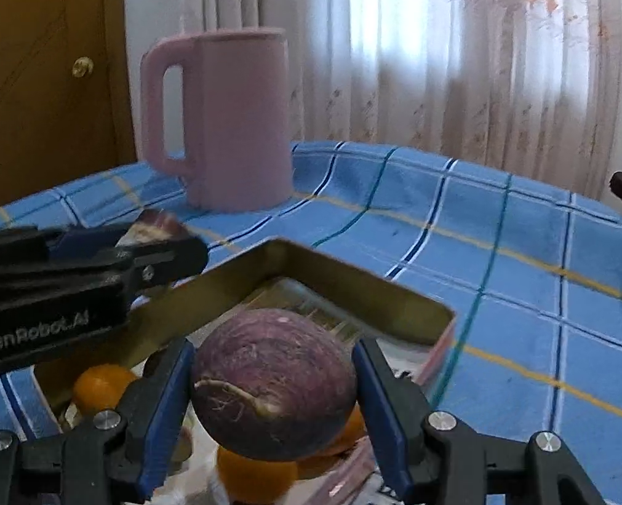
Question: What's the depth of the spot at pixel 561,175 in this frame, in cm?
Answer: The spot at pixel 561,175 sits about 168.5 cm away.

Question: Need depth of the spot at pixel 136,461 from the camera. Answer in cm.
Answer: The camera is 6.4 cm from the spot at pixel 136,461.

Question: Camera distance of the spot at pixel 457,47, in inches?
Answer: 46.1 in from the camera.

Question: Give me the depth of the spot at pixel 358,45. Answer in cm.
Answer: Approximately 103.2 cm.

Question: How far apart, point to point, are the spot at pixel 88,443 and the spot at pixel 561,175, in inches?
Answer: That's roughly 86.4 in.

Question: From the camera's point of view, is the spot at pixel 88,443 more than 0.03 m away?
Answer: yes

